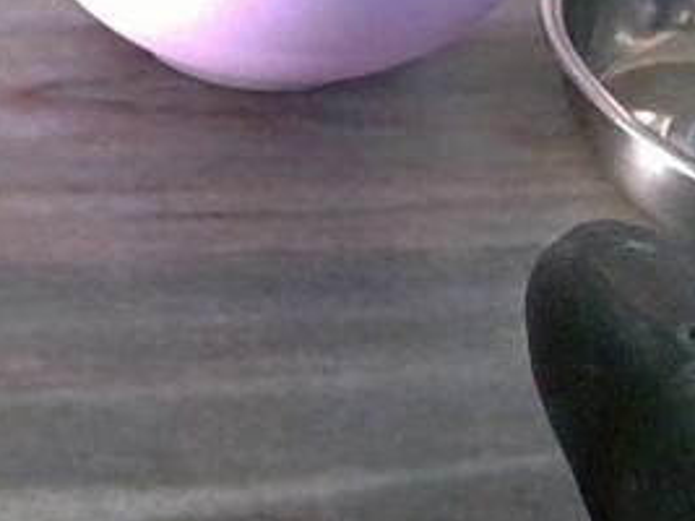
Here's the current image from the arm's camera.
### Find which of the spot at column 321, row 209 and the spot at column 170, row 381 lies farther from the camera.
the spot at column 321, row 209

### How far back from the lens is the spot at column 243, row 399?
approximately 7.1 in

### How far is the spot at column 272, row 24 to the spot at column 321, row 209?
approximately 1.6 in

### does the spot at column 272, row 24 sit closer to the lens than the spot at column 45, row 509 does
Write 1 for yes and 0 for no.
0

### Along the viewing direction, how far away is the spot at column 264, row 480?
approximately 6.7 in

